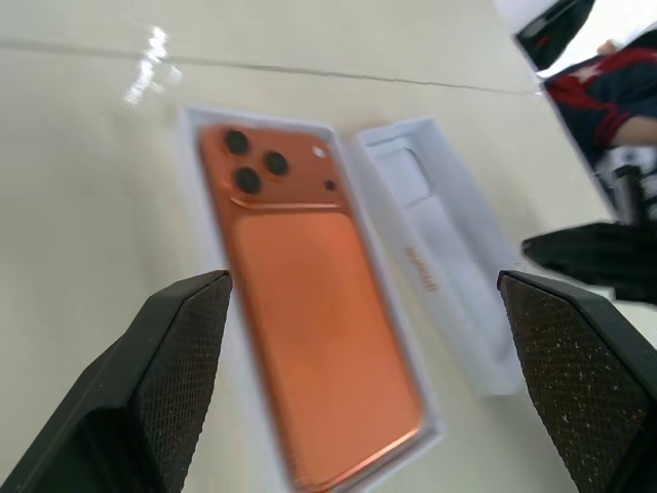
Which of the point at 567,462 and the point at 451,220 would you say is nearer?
the point at 567,462

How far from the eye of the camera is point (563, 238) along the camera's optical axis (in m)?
0.207

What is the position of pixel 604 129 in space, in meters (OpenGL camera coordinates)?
(0.604, 0.259, -0.874)

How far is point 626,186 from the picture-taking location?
246mm

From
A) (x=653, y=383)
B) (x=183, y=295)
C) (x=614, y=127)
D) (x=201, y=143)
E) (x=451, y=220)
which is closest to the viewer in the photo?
(x=653, y=383)

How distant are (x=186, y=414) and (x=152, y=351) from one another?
0.017 m

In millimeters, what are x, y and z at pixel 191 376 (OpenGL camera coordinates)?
(-25, -24, -75)

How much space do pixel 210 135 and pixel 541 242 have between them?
0.172 meters

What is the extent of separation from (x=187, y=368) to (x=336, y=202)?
0.153 meters

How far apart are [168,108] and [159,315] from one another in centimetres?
17.0

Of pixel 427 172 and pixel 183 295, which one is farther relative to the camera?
pixel 427 172

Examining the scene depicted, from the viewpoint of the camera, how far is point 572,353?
0.071 meters

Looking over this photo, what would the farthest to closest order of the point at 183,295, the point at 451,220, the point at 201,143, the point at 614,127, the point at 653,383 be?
the point at 614,127, the point at 451,220, the point at 201,143, the point at 183,295, the point at 653,383

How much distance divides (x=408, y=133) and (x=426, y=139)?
1.7 cm

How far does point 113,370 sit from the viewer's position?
0.060 meters

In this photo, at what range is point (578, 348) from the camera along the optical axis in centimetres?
7.0

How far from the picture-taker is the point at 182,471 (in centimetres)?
7.0

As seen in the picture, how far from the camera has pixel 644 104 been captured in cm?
87.6

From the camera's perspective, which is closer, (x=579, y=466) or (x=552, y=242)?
(x=579, y=466)

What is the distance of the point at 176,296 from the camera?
7.8cm

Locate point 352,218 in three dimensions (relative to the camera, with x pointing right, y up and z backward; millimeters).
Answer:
(13, 16, -220)

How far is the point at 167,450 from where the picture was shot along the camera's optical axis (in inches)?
2.53

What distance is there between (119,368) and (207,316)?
0.027 m
